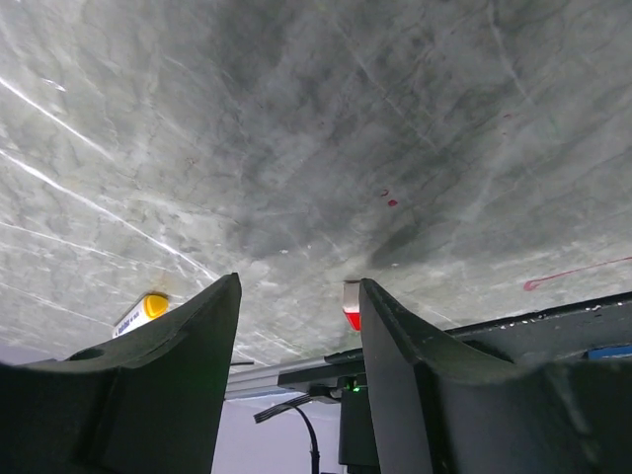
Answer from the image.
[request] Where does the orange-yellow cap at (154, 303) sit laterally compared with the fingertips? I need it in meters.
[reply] 0.079 meters to the left
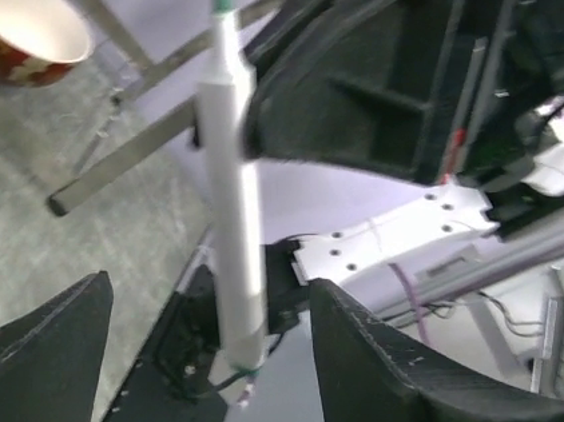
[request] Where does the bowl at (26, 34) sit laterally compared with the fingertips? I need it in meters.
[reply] 0.186 meters to the left
